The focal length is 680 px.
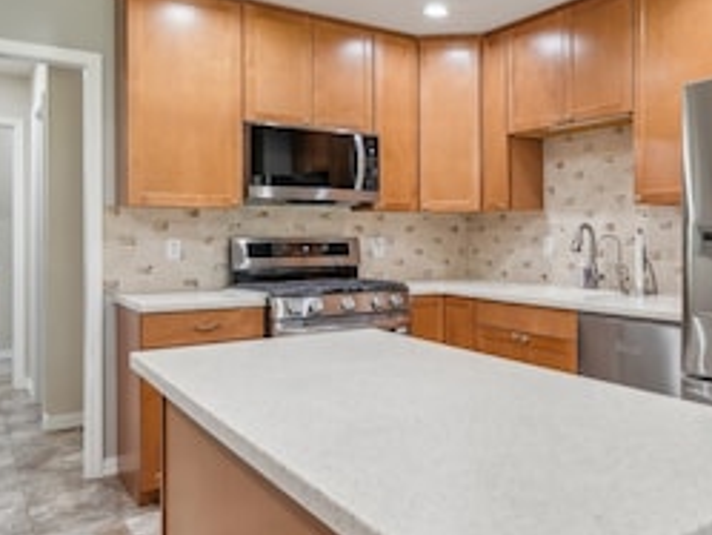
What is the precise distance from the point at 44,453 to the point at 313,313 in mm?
1905

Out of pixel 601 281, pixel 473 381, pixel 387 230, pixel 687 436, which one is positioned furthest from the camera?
pixel 387 230

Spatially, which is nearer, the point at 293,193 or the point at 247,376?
the point at 247,376

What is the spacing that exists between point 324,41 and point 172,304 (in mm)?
1714

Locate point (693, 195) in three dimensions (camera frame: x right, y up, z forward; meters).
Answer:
(1.24, 0.26, 2.27)

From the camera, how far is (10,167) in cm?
678

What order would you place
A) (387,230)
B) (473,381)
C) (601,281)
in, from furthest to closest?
(387,230) > (601,281) > (473,381)

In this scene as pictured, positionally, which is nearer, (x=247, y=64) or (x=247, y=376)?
(x=247, y=376)

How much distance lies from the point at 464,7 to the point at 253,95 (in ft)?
4.09

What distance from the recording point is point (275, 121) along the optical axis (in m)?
3.84

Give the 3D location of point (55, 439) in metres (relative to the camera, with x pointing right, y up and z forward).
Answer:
(-1.71, -1.01, 4.63)

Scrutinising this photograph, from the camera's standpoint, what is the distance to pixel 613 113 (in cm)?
321

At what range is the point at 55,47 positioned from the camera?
368 centimetres

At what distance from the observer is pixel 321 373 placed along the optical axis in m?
1.52

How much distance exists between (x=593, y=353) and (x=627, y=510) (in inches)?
91.2

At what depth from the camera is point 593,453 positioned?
913mm

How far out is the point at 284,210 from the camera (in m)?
4.23

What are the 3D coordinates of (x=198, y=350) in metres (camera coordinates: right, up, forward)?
(-0.36, -0.20, 1.86)

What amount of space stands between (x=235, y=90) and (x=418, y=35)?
1.22 m

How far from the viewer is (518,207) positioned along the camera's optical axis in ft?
13.3

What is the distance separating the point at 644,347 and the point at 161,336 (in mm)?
2098

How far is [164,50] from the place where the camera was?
3.59 m

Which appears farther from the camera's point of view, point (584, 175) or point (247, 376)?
point (584, 175)
